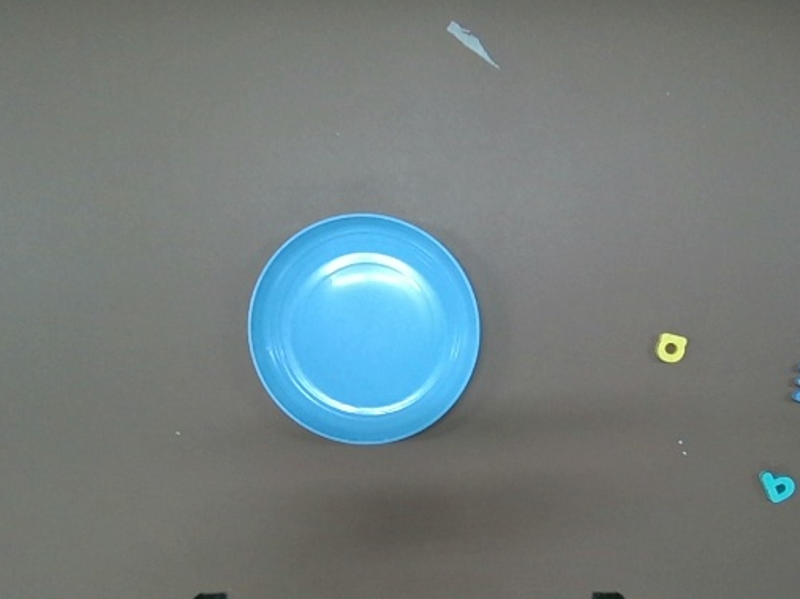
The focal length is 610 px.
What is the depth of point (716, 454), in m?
0.57
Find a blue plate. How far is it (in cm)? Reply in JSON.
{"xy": [362, 308], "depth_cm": 53.6}
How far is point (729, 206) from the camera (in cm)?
53.6
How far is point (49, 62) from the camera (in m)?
0.51
